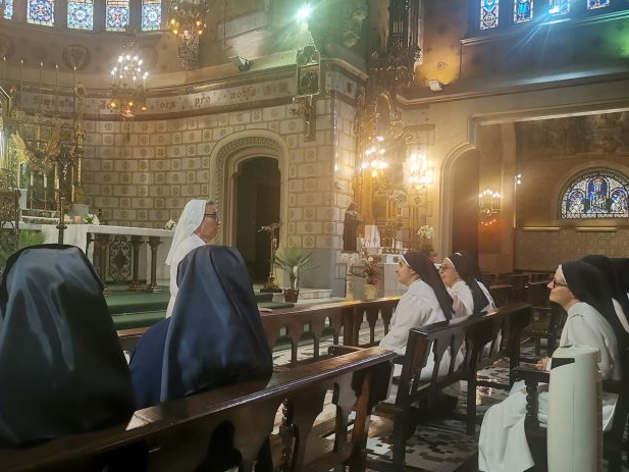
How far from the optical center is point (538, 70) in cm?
1572

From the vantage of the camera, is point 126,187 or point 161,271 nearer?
point 161,271

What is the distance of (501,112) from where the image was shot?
52.9 ft

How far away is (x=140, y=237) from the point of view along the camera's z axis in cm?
1090

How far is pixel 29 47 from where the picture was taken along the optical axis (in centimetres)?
1588

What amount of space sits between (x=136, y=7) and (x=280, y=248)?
8.56 metres

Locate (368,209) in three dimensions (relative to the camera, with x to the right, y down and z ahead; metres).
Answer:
(1.34, -0.66, 14.74)

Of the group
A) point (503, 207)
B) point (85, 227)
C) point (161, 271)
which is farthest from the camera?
point (503, 207)

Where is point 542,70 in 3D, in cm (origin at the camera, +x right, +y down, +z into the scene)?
(592, -429, 1565)

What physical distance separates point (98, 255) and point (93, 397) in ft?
35.9

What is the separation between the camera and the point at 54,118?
598 inches

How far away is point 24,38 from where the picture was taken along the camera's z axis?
624 inches

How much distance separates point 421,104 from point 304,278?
681 cm

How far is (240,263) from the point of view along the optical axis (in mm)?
2220

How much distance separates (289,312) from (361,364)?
6.79 feet

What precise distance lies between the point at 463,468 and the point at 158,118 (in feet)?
45.2

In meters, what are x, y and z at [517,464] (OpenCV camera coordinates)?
(1.17, 1.32, 3.40)

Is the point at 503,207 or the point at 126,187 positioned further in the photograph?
the point at 503,207

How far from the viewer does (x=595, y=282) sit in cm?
372

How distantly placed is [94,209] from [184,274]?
1471 cm

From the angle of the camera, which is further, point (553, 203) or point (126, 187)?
point (553, 203)

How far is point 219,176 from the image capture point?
598 inches

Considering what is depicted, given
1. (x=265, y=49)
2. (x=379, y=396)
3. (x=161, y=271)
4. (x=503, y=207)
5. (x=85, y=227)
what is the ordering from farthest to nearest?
(x=503, y=207), (x=265, y=49), (x=161, y=271), (x=85, y=227), (x=379, y=396)
